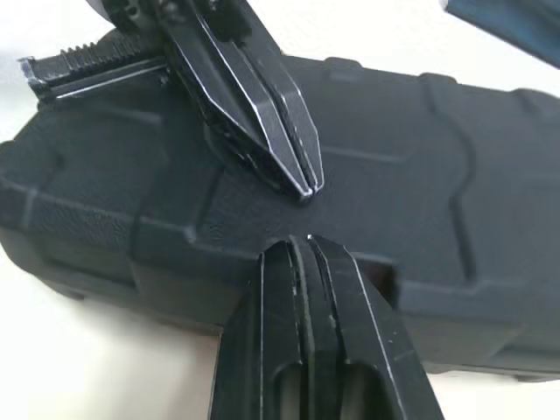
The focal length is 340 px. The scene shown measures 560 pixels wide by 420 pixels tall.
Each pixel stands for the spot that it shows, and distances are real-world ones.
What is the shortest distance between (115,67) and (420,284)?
130mm

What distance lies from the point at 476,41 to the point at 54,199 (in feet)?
1.414

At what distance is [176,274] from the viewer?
9.9cm

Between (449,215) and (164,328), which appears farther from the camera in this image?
(164,328)

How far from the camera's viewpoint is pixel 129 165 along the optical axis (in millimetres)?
111

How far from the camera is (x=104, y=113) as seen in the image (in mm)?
127

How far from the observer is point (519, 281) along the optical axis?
9.5cm

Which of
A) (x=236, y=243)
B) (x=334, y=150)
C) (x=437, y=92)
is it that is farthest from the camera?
(x=437, y=92)

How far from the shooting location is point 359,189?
0.110 meters

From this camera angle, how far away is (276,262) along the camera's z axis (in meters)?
0.077

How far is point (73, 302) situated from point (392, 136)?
146 millimetres

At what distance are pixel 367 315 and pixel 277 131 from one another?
6.2cm

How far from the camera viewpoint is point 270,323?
61 millimetres

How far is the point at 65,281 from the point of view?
117 millimetres

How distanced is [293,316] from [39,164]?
96mm

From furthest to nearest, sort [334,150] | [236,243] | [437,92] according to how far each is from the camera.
[437,92]
[334,150]
[236,243]

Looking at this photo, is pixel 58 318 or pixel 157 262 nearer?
pixel 157 262

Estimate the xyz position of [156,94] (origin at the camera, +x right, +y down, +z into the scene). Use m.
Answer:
(-0.049, -0.046, 0.135)

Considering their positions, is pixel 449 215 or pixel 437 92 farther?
pixel 437 92

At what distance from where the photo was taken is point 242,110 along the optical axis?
4.18 inches

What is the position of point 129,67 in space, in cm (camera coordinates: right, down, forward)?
(-5.7, -5.5, 13.1)

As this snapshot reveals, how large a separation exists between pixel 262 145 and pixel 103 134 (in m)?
0.059

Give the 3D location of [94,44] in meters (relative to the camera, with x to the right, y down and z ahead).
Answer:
(-0.068, -0.061, 0.125)
